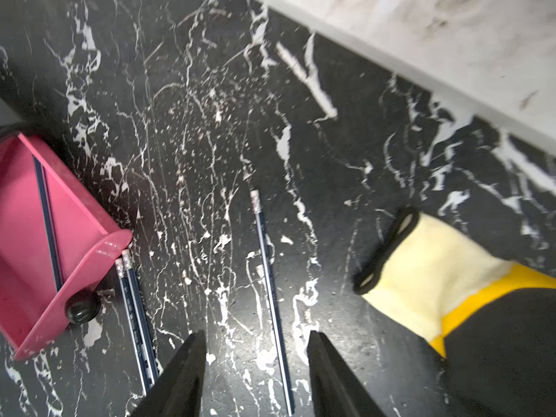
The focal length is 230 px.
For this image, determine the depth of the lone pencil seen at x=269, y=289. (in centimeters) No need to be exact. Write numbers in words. Twenty-one centimetres
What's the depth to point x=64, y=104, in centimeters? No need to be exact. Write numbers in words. Twenty-five centimetres
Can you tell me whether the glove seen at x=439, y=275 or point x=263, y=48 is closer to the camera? The glove seen at x=439, y=275
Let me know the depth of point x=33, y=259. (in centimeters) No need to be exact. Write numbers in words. Twenty-five centimetres
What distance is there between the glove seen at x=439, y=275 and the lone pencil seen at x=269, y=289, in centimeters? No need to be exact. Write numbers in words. Thirteen centimetres
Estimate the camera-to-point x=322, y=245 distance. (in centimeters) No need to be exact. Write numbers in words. Twenty-one centimetres
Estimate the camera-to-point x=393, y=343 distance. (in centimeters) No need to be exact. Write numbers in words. Twenty centimetres
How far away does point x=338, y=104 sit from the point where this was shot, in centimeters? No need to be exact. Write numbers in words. Twenty centimetres
